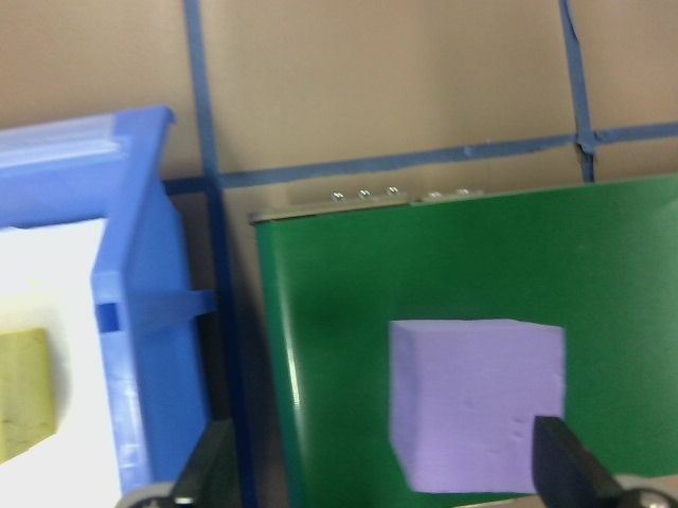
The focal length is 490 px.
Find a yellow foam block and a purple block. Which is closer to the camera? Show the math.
Yellow foam block: at (27, 394), depth ≈ 24.8 cm
Purple block: at (471, 381), depth ≈ 19.1 cm
Compare the depths: 19.1 < 24.8
Answer: purple block
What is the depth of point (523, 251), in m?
0.245
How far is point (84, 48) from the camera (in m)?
0.312
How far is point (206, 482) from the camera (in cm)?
11.3
